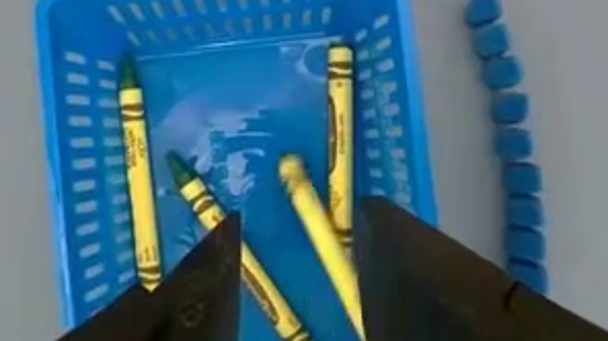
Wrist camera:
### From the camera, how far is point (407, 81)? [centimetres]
about 19.6 cm

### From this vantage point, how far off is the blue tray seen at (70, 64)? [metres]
about 0.205 m

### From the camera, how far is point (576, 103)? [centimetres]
about 25.7 cm

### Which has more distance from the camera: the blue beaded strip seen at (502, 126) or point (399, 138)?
the blue beaded strip seen at (502, 126)

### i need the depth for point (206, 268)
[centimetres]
about 7.7 cm

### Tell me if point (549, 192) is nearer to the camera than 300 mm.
yes

